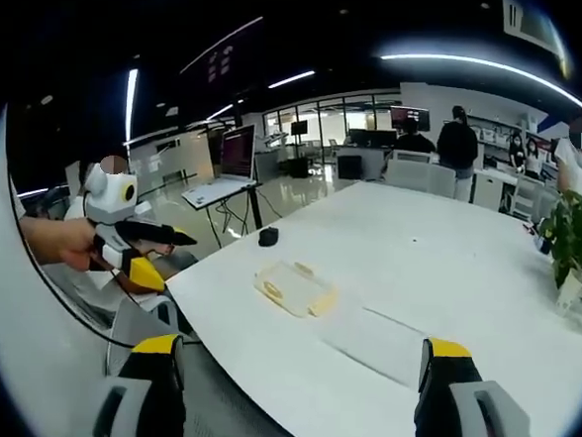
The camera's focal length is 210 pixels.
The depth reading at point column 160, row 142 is 16.0 ft.
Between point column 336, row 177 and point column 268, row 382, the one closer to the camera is point column 268, row 382.
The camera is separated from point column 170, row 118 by 15.2 ft.
